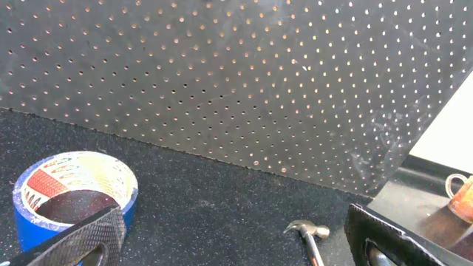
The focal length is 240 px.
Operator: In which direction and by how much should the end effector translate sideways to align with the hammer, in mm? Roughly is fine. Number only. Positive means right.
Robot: 92
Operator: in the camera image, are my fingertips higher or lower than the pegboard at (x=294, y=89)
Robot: lower
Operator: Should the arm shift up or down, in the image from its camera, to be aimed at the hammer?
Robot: down
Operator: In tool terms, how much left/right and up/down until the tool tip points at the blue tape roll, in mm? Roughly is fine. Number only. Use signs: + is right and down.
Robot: (-141, 64)
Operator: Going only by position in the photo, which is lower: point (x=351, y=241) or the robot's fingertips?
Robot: point (x=351, y=241)
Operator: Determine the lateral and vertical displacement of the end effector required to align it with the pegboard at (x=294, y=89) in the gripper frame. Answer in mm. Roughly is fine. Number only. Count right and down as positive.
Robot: (78, 30)
